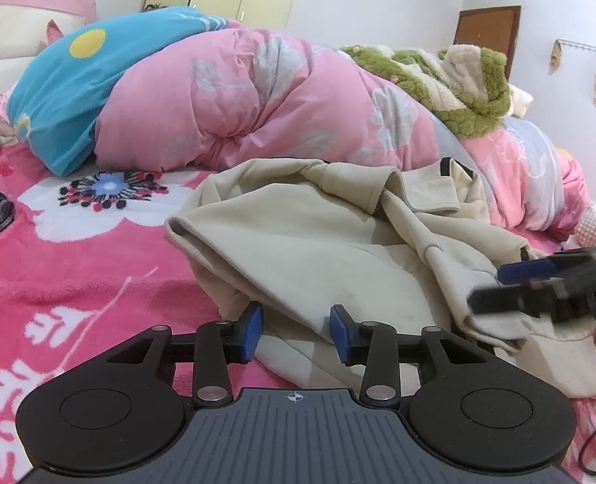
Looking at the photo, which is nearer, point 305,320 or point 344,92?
point 305,320

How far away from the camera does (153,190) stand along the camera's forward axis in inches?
11.54

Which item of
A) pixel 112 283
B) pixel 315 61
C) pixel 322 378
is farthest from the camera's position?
pixel 315 61

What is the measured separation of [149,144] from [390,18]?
2604mm

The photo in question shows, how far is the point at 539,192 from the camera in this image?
0.456 meters

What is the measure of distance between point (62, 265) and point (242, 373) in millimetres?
157

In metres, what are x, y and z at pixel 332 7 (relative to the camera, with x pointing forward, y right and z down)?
(1.746, 0.283, -1.921)

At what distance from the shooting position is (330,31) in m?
1.855

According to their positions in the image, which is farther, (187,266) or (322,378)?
(187,266)

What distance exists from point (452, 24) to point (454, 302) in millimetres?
3087

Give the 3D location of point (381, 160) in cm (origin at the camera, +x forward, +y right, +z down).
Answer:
(38.9, 12.1, -11.8)

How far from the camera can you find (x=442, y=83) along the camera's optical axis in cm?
40.2

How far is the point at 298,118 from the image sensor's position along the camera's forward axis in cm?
33.0

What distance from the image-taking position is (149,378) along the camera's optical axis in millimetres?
62

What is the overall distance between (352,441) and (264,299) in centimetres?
9.5

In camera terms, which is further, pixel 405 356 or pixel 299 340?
pixel 299 340

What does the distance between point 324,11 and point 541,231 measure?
2.220 meters

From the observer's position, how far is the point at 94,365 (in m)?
0.062

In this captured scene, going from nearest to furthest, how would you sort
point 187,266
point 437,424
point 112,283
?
point 437,424 < point 112,283 < point 187,266

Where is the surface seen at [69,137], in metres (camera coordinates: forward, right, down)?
(0.240, -0.269, -0.124)

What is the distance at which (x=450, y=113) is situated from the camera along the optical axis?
39.0 centimetres

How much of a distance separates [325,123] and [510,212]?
0.446m

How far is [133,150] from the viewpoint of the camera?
0.280 meters
